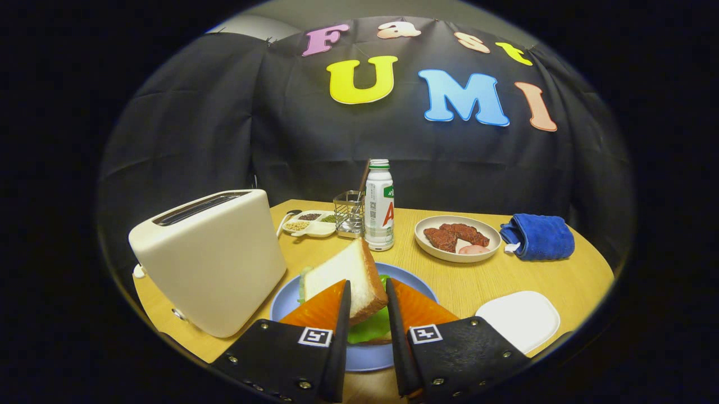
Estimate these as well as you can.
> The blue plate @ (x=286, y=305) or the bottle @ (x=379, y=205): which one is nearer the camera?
That's the blue plate.
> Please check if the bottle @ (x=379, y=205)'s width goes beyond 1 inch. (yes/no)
yes
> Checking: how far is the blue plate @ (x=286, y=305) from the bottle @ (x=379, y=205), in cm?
About 25.0 centimetres.
